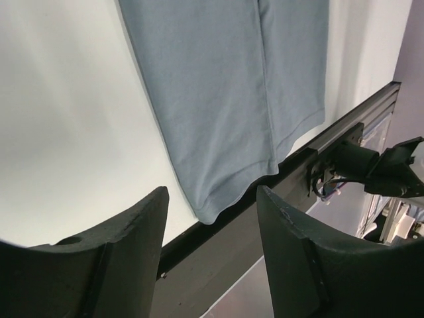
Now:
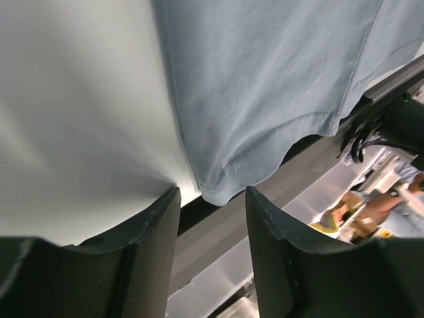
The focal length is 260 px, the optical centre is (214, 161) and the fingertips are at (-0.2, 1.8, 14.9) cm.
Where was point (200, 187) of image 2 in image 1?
[195, 212]
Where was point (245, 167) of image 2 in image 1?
[219, 197]
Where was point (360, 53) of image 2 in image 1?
[270, 125]
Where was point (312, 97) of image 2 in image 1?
[252, 152]
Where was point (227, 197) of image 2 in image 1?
[213, 216]
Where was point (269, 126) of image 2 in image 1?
[230, 172]
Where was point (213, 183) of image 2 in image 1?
[201, 205]
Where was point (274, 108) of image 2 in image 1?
[226, 161]
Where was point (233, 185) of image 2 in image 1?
[214, 208]
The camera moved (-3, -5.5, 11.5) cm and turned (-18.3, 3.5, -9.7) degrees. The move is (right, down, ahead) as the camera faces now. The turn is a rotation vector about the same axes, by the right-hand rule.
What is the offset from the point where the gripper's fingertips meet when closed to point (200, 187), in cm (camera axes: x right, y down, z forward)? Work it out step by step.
Same point in image 1: (195, 212)
Lens distortion: small
With the camera's turn undone = (195, 212) rotated by (18.3, -3.5, 9.7) degrees = (178, 123)
Disparity in y = 123 − 187 = -64 px
Pixels from centre = 123 − 161 = -38 px
Depth = (focal length × move down − pixels from centre × move ahead) ÷ disparity = (260 × (-5.5) − (-38) × 11.5) ÷ (-64) = (-1430 − (-437)) ÷ (-64) = -993 ÷ (-64) = 15.5 cm
Right of the camera = (x − centre x) × depth ÷ focal length = (200 − 214) × 15.5 ÷ 260 = -0.8 cm
Down from the camera = (y − centre y) × depth ÷ focal length = (187 − 161) × 15.5 ÷ 260 = 1.6 cm
Offset = (right, down, depth) − fingertips = (-0.8, 1.6, 15.5) − (-0.2, 1.8, 14.9) = (-0.6, -0.2, 0.6) cm
Would closing now pinch that exact spot? yes
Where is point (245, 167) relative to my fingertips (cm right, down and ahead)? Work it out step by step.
Same point in image 1: (219, 197)
Lens distortion: small
With the camera's turn undone = (219, 197) rotated by (18.3, -3.5, 9.7) degrees = (204, 113)
Disparity in y = 113 − 167 = -54 px
Pixels from centre = 113 − 161 = -48 px
Depth = (focal length × move down − pixels from centre × move ahead) ÷ disparity = (260 × (-5.5) − (-48) × 11.5) ÷ (-54) = (-1430 − (-552)) ÷ (-54) = -878 ÷ (-54) = 16.3 cm
Right of the camera = (x − centre x) × depth ÷ focal length = (245 − 214) × 16.3 ÷ 260 = 1.9 cm
Down from the camera = (y − centre y) × depth ÷ focal length = (167 − 161) × 16.3 ÷ 260 = 0.4 cm
Offset = (right, down, depth) − fingertips = (1.9, 0.4, 16.3) − (-0.2, 1.8, 14.9) = (2.1, -1.4, 1.4) cm
Would closing now pinch that exact spot? no
